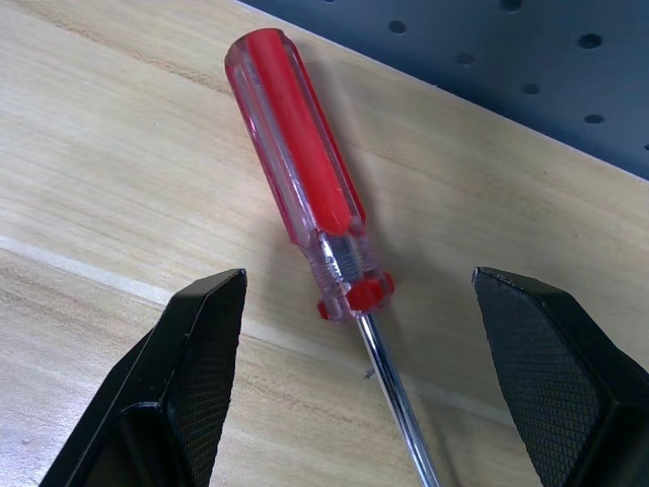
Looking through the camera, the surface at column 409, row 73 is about 0.15 meters away.
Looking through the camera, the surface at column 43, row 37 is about 0.13 meters away.
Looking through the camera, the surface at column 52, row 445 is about 0.11 meters away.
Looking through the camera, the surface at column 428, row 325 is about 0.13 meters away.
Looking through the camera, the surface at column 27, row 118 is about 0.12 meters away.
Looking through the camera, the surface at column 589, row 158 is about 0.15 meters away.
